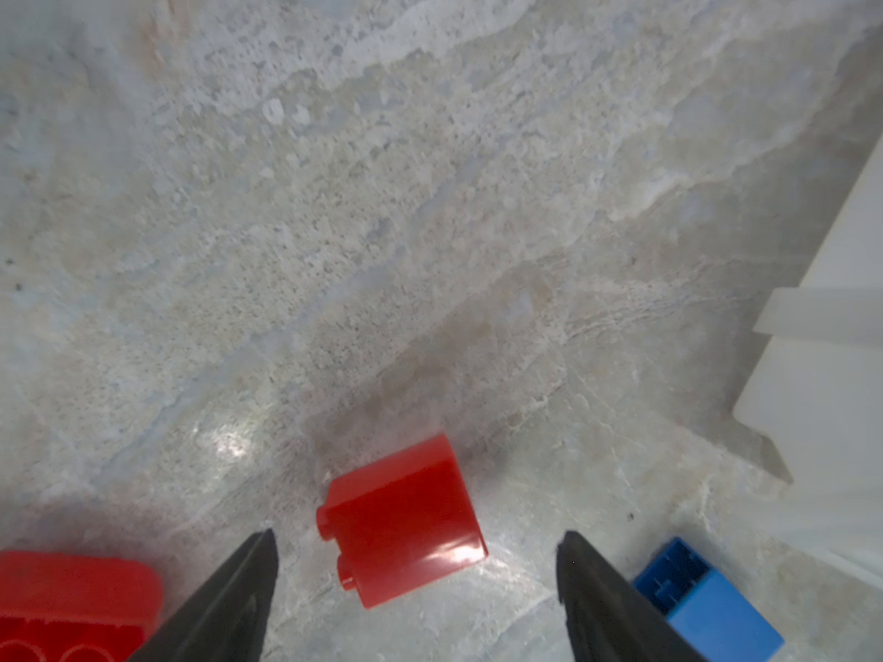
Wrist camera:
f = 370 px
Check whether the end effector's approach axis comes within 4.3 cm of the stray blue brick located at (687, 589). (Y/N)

N

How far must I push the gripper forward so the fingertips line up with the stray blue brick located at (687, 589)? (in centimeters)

approximately 0.8 cm

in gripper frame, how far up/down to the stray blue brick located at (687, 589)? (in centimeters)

down: 3.2 cm

